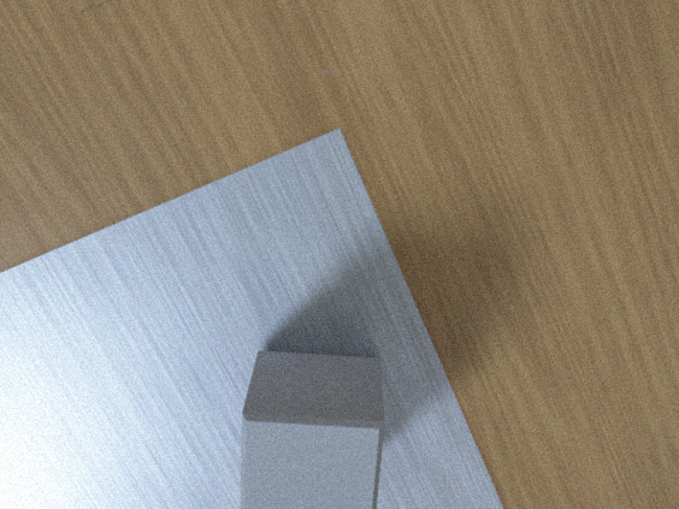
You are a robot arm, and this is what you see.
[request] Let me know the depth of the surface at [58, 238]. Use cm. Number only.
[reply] 20.3
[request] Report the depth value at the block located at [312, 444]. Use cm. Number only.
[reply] 18.3
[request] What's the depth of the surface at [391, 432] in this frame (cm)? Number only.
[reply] 22.3
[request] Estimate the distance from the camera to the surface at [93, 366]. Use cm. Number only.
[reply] 21.7
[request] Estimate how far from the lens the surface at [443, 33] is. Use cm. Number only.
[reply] 18.3
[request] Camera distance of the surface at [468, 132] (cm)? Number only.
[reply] 19.1
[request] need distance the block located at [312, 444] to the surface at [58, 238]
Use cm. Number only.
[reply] 9.2
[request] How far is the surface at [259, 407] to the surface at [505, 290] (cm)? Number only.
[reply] 7.7
